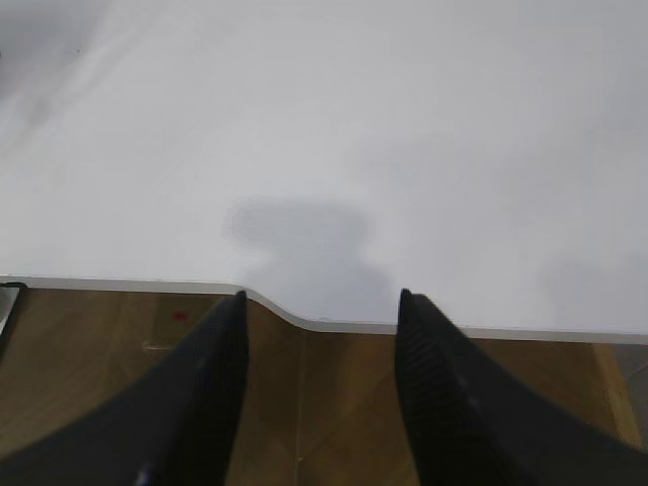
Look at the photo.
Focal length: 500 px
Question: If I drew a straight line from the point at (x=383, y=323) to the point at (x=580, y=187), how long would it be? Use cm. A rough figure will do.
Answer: Roughly 20 cm.

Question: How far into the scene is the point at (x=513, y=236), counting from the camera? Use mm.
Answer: Roughly 364 mm.

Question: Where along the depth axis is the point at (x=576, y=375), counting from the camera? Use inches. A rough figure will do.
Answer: Roughly 45 in.

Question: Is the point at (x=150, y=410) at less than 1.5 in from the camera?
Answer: Nope.

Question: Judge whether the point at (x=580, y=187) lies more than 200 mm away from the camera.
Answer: Yep.

